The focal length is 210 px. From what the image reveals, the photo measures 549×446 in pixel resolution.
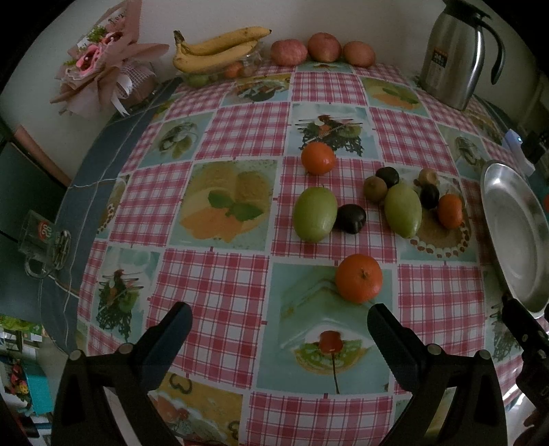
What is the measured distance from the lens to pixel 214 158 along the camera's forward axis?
10.23 inches

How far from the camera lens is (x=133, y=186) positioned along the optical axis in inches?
10.64

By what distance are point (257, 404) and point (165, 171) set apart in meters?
0.314

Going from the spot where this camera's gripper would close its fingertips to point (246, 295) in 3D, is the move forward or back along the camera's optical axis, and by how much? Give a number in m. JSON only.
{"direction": "forward", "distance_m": 0.059}

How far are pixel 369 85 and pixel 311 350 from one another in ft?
1.414

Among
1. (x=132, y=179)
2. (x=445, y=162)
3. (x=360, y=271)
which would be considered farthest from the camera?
(x=132, y=179)

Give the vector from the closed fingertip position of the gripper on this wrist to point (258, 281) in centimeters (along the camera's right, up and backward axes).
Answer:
(-1.8, -0.3, -6.3)

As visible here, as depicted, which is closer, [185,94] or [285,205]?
[285,205]

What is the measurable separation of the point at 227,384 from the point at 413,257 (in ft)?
0.711

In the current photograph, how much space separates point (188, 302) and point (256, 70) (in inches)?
18.27

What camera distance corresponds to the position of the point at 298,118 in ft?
0.884

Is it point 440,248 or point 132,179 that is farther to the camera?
point 132,179

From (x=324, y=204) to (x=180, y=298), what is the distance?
0.550 feet

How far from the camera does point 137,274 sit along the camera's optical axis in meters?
0.213

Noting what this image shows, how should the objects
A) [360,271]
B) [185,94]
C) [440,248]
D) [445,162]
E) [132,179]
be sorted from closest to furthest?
[360,271] < [440,248] < [445,162] < [132,179] < [185,94]

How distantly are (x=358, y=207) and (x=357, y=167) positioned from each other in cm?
7.0

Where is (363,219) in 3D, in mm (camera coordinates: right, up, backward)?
(79, 20, -185)

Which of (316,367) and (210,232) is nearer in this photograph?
(316,367)

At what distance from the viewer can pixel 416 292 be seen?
169mm

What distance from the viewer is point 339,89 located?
0.939ft

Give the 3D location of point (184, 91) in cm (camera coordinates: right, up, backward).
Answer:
(-22.0, 35.3, -36.6)

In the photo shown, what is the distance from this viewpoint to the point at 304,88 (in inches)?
11.66

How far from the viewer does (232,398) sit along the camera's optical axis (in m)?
0.149

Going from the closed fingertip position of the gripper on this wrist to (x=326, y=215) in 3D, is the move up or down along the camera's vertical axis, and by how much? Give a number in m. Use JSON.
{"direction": "up", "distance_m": 0.056}

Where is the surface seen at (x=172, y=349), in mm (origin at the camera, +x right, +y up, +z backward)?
(-48, -49, -78)

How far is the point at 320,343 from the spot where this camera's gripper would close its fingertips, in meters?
0.073

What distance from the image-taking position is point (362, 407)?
131 mm
